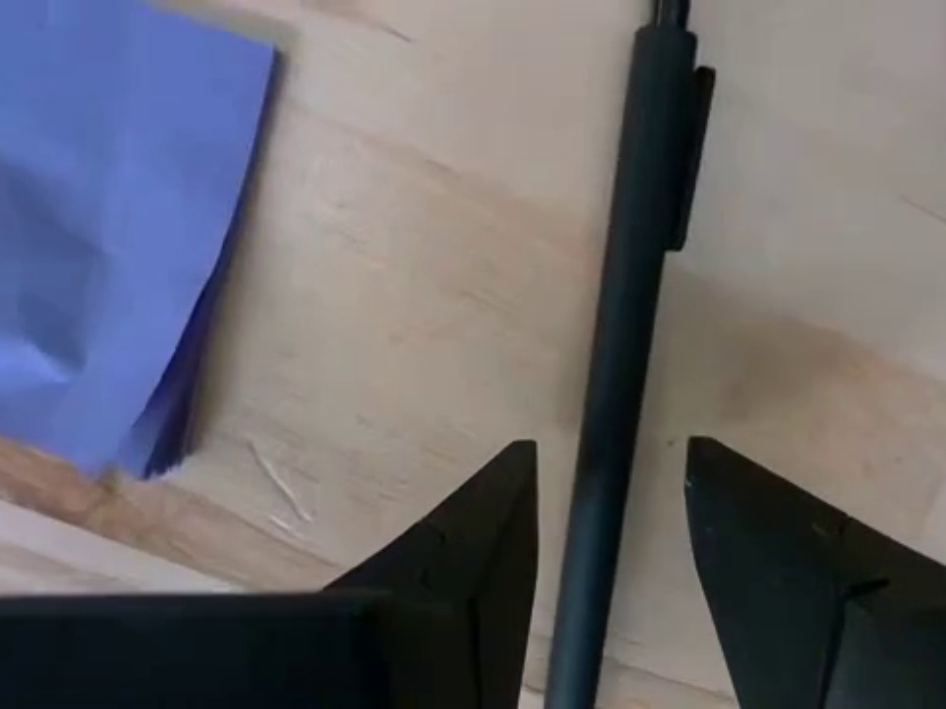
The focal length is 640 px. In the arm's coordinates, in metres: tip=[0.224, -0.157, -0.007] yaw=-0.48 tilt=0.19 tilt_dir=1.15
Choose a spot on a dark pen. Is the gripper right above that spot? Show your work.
Dark pen: pixel (623, 337)
Where the gripper would land: (623, 470)
Offset right in the image ≈ -0.001 m
Offset up in the image ≈ 0.023 m
Image right, in the arm's axes = (cos(yaw), sin(yaw)) = (cos(-0.48), sin(-0.48)) = (0.887, -0.462)
Image up, in the arm's axes = (-sin(yaw), cos(yaw)) = (0.462, 0.887)
Move = offset right * image right + offset up * image up = -0.001 * (0.887, -0.462) + 0.023 * (0.462, 0.887) = (0.010, 0.021) m
Target = tip + move = (0.224, -0.157) + (0.010, 0.021) = (0.234, -0.136) m
Distance to move = sqrt(0.010^2 + 0.021^2) = 0.023 m
Lined up (within 0.02 m)? 0.023 >= 0.02, so no
